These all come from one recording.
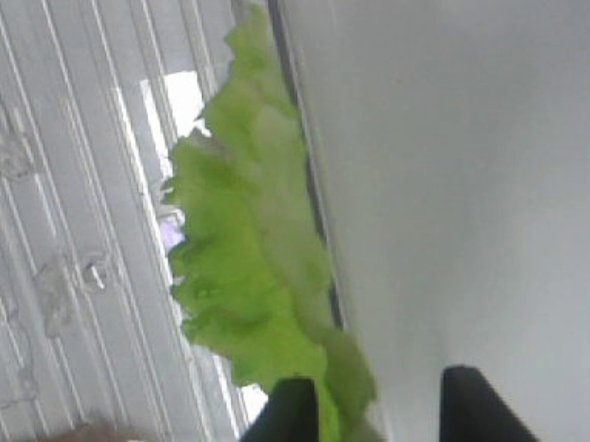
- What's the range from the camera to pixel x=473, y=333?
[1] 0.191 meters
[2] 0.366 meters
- 1
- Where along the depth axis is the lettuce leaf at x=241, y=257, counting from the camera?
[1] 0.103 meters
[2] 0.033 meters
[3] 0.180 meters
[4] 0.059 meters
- 3
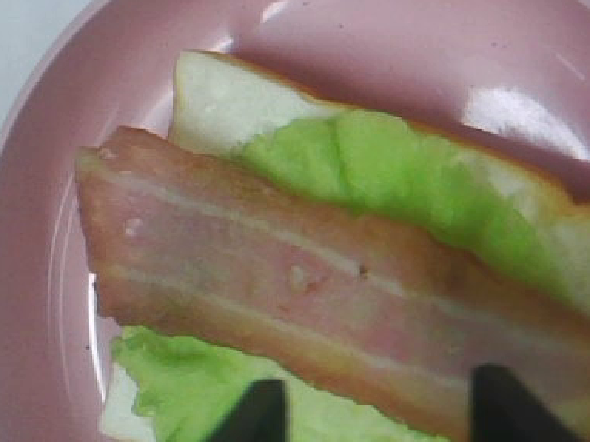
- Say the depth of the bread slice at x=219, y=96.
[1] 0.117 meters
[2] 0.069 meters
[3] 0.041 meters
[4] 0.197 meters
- 4
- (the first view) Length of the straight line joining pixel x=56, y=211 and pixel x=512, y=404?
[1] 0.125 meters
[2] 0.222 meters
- 1
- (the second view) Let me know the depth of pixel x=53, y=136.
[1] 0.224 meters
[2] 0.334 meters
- 1
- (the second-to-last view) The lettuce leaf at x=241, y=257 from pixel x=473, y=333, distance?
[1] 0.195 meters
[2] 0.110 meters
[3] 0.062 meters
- 3
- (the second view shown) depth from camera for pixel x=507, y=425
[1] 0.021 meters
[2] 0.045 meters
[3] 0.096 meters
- 3
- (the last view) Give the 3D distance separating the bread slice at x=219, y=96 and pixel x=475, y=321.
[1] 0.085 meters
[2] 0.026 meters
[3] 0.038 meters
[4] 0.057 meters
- 1
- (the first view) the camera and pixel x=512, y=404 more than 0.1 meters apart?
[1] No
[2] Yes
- 2
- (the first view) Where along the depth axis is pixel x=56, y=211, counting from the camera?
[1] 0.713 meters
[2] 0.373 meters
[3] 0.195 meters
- 3
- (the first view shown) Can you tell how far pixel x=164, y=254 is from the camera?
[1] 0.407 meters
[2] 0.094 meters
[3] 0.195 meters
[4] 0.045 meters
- 3
